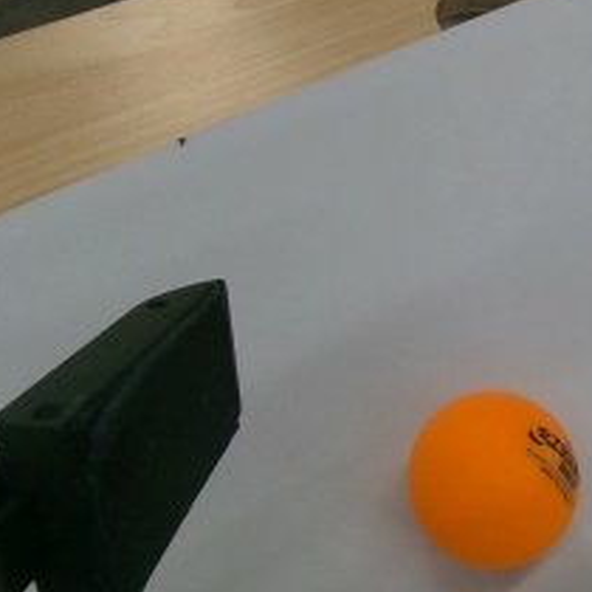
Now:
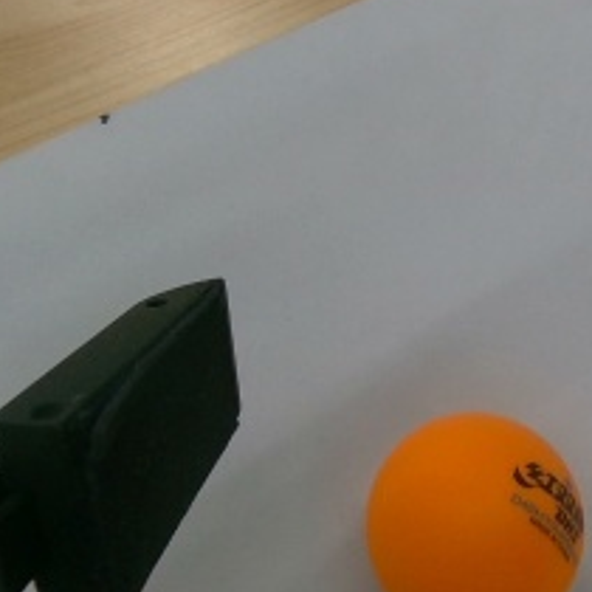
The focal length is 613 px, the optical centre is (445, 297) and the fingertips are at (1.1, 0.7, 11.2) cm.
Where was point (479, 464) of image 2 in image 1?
[499, 430]
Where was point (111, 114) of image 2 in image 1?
[187, 136]
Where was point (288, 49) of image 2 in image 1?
[337, 89]
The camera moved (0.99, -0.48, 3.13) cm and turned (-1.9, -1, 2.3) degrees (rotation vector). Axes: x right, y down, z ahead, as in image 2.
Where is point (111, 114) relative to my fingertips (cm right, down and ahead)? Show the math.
Same point in image 1: (187, 136)
Lens distortion: small
With the camera's turn undone = (187, 136) rotated by (1.9, 1, -2.3) degrees = (191, 126)
Disparity in x = 191 - 111 = 80 px
Pixels from centre = 191 - 445 = -254 px
Depth = (focal length * move right - pixels from centre * move ahead) / disparity = (613 * 0.99 - (-254) * 3.13) / 80 = (606.87 - (-795.02)) / 80 = 1401.89 / 80 = 17.5 cm
Right of the camera = (x - centre x) * depth / focal length = (111 - 445) * 17.5 / 613 = -9.5 cm
Down from the camera = (y - centre y) * depth / focal length = (114 - 297) * 17.5 / 613 = -5.2 cm
From the fingertips = (right, down, depth) - fingertips = (-9.5, -5.2, 17.5) - (1.1, 0.7, 11.2) = (-10.6, -5.9, 6.3) cm
Would the fingertips close on that exact spot? no
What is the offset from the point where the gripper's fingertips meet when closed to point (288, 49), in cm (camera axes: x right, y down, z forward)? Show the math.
Same point in image 1: (337, 89)
Lens distortion: small
With the camera's turn undone = (337, 89) rotated by (1.9, 1, -2.3) degrees = (338, 71)
Disparity in x = 338 - 288 = 50 px
Pixels from centre = 338 - 445 = -107 px
Depth = (focal length * move right - pixels from centre * move ahead) / disparity = (613 * 0.99 - (-107) * 3.13) / 50 = (606.87 - (-334.91)) / 50 = 941.78 / 50 = 18.8 cm
Right of the camera = (x - centre x) * depth / focal length = (288 - 445) * 18.8 / 613 = -4.8 cm
Down from the camera = (y - centre y) * depth / focal length = (49 - 297) * 18.8 / 613 = -7.6 cm
From the fingertips = (right, down, depth) - fingertips = (-4.8, -7.6, 18.8) - (1.1, 0.7, 11.2) = (-5.9, -8.3, 7.6) cm
Would the fingertips close on that exact spot? no
